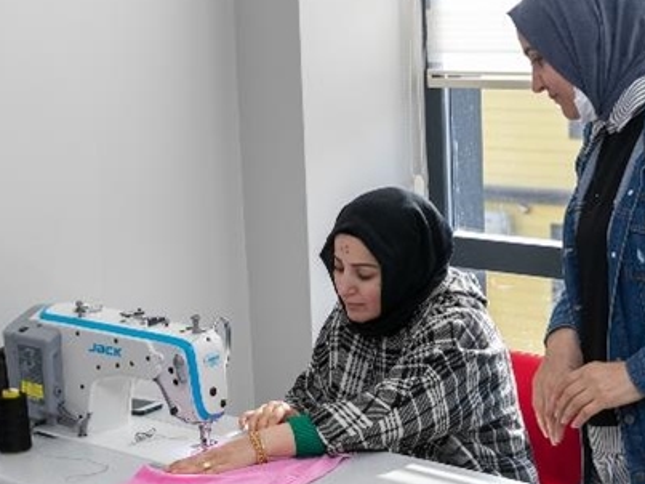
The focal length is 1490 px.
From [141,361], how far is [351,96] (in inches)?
45.8

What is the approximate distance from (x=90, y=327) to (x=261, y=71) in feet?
3.33

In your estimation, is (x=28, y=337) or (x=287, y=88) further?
(x=287, y=88)

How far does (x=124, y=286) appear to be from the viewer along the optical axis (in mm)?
3306

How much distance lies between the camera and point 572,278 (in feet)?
7.16

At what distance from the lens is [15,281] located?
3.06 m

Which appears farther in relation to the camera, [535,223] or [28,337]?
[535,223]

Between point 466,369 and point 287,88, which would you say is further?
point 287,88

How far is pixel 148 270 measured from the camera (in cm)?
336

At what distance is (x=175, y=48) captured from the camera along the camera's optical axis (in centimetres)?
336

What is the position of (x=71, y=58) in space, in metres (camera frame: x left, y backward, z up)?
(0.53, -3.13, 0.38)

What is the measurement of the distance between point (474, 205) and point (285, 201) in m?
0.48

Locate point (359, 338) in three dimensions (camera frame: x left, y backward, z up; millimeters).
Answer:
(-66, -2660, -172)

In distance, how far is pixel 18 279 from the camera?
3.07m

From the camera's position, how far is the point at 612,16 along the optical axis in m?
2.07

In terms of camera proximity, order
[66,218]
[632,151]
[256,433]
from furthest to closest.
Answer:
1. [66,218]
2. [256,433]
3. [632,151]

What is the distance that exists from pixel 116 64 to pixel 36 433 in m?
0.89

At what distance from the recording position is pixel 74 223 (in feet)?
10.4

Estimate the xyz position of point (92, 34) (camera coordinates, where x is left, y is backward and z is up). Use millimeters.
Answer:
(490, -3169, 441)

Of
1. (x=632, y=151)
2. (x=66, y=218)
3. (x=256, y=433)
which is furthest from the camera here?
(x=66, y=218)

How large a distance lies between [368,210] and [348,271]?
0.37ft

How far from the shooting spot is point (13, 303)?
3.06 metres

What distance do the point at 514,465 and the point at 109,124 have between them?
123 centimetres
